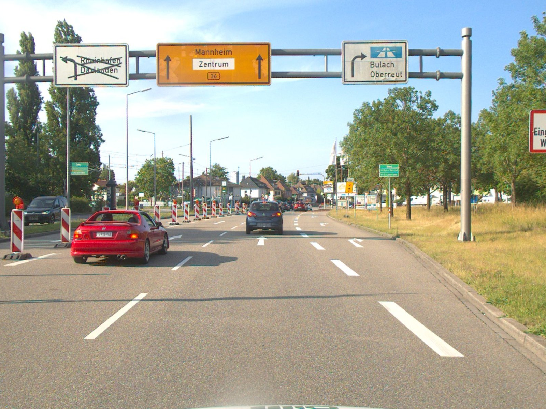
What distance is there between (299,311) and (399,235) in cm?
1632

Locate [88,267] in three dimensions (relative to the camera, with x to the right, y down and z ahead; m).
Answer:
(-4.12, 1.34, 12.28)

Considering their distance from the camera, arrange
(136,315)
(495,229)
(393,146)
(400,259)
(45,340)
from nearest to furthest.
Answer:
(45,340) < (136,315) < (400,259) < (495,229) < (393,146)

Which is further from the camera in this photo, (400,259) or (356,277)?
(400,259)

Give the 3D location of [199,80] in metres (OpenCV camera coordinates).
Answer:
(-2.69, -4.34, 20.11)

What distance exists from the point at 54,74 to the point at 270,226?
424 inches

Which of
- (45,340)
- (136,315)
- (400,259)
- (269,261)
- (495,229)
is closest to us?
(45,340)

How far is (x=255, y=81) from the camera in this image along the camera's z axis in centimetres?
2011

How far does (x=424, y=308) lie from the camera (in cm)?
812

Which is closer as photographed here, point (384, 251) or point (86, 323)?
point (86, 323)

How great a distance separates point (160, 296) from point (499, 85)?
2553cm

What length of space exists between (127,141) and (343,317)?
3304cm

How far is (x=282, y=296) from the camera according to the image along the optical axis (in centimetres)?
888

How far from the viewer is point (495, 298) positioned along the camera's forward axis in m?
8.32

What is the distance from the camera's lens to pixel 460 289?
991 centimetres

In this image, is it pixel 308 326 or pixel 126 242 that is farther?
pixel 126 242

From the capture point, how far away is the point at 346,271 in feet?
39.6

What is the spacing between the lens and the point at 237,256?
49.5 ft

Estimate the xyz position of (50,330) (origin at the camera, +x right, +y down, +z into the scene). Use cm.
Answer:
(-257, 138, 632)

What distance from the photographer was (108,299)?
8402 millimetres

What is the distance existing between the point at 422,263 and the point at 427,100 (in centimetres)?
2872

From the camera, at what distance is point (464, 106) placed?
2026 cm

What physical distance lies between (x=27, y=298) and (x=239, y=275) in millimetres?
4196
